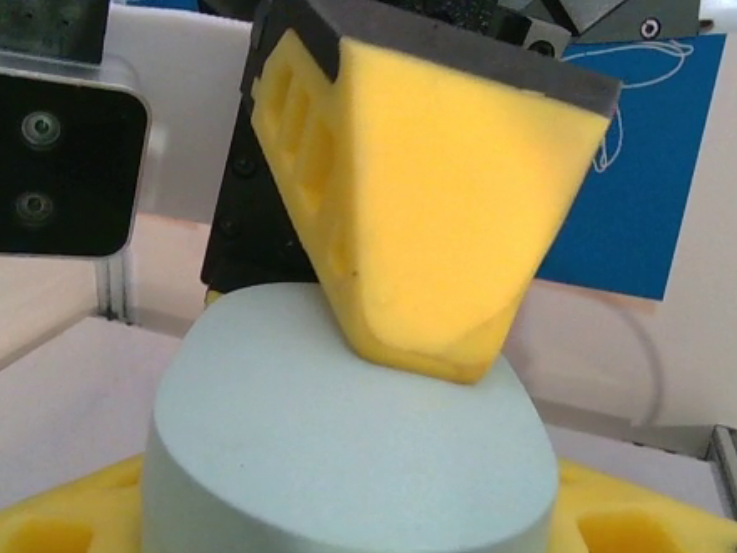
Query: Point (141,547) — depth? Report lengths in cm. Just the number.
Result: 6.2
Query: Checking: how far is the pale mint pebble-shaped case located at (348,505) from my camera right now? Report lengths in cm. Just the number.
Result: 5.3
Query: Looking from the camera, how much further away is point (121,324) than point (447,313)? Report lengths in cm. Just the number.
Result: 72.7
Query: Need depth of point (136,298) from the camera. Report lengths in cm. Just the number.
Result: 87.3
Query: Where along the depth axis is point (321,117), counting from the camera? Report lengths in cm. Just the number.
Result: 8.1
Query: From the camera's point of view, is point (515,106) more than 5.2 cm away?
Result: Yep
